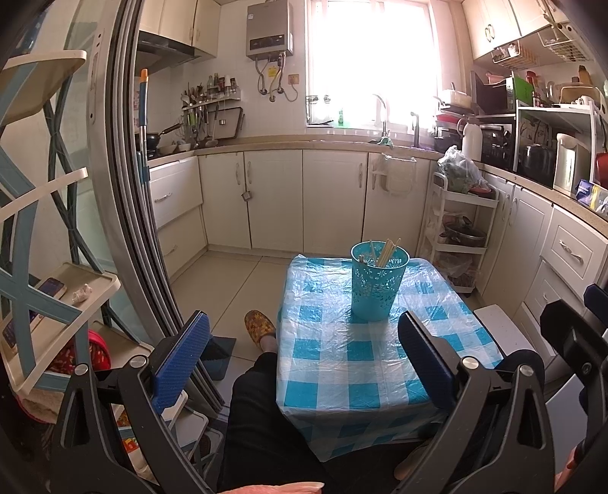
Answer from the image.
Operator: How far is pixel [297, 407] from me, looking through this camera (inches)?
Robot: About 12.9 inches
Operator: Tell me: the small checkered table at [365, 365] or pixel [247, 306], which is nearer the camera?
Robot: The small checkered table at [365, 365]
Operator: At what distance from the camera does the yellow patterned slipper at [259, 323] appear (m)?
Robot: About 0.940 meters
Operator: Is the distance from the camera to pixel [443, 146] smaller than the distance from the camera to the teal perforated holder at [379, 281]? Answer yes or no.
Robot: No
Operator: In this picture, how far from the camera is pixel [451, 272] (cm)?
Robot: About 114.8 centimeters
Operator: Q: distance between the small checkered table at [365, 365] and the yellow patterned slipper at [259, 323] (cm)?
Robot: About 61.7 centimeters
